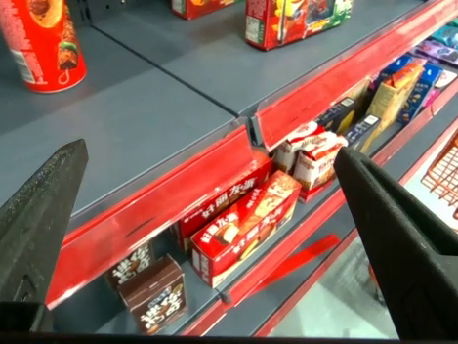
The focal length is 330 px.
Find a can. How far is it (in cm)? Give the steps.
Pixel: (32, 13)
Edges: (9, 46), (72, 23)
Span in the image = √((72 − 9)² + (46 − 23)²) = 67 px
Physical span ≈ 6.1 cm
Depth = focal length × physical span ÷ span in the image = 330 × 6.1 ÷ 67 = 30.0 cm
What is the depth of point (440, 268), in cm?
7.6
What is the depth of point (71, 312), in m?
0.589
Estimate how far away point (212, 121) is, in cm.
29.1
